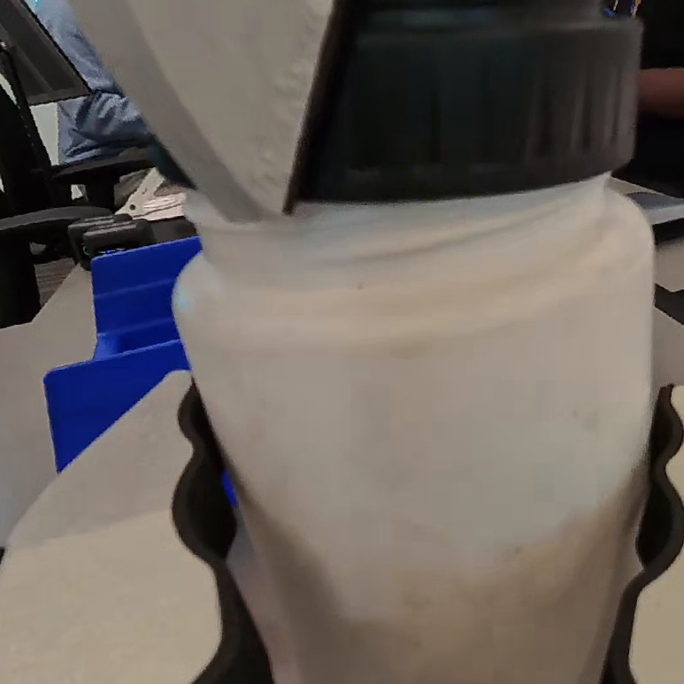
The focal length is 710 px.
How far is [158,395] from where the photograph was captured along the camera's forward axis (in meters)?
0.12

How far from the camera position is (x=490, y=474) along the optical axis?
0.09 metres

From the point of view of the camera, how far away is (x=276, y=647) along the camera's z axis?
28.2 centimetres

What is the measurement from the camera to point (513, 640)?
9.8 cm

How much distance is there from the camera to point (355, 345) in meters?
0.08
